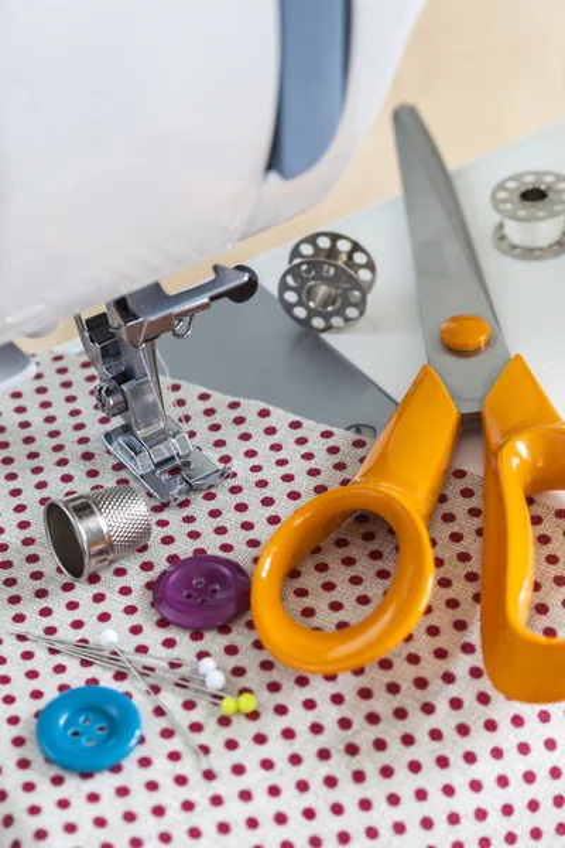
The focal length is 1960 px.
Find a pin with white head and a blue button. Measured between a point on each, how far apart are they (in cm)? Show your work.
Pin with white head: at (113, 645), depth ≈ 38.9 cm
Blue button: at (88, 728), depth ≈ 37.4 cm
Gap in the image plane ≈ 1.5 cm
Depth gap = 38.9 - 37.4 = 1.5 cm
Total distance = √(gap in the image plane² + depth gap²) = √(1.5² + 1.5²) = 2.1 cm
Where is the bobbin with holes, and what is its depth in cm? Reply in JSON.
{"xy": [326, 281], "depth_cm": 46.7}
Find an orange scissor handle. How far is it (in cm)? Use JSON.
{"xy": [379, 493], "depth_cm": 38.9}
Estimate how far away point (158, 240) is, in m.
0.356
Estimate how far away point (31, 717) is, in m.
0.378
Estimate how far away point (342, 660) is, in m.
0.366
